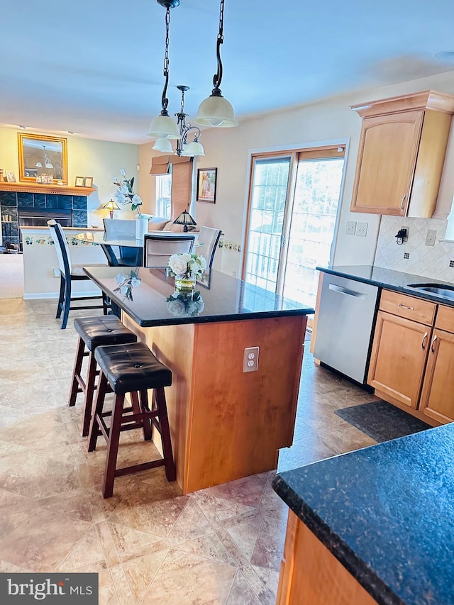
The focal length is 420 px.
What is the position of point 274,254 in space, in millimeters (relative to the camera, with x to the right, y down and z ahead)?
(596, -600, 5168)

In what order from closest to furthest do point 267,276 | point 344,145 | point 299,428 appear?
1. point 299,428
2. point 344,145
3. point 267,276

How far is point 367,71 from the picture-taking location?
3256 mm

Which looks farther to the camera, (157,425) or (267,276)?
(267,276)

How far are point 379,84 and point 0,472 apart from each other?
3.98m

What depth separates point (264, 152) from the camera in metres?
5.14

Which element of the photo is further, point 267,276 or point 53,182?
point 53,182

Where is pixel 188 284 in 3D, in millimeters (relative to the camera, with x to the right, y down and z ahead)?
(-211, -97, 2266)

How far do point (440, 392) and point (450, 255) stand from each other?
1.09m

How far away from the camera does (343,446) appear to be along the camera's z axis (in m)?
2.58

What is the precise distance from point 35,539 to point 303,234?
3834 mm

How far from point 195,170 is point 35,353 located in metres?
4.37

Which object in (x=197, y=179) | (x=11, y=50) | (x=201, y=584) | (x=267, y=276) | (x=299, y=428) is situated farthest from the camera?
(x=197, y=179)

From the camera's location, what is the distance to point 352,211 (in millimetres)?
3578

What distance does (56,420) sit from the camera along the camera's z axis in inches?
104

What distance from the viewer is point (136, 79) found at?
3.94 m

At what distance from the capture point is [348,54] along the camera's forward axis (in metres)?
2.94

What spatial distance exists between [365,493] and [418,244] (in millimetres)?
3029

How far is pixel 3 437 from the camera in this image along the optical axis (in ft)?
8.00

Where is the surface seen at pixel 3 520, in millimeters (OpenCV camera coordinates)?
(-984, 958, 1827)

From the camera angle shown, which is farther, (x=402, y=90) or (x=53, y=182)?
(x=53, y=182)

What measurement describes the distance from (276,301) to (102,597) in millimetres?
1486

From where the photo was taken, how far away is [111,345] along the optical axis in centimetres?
234
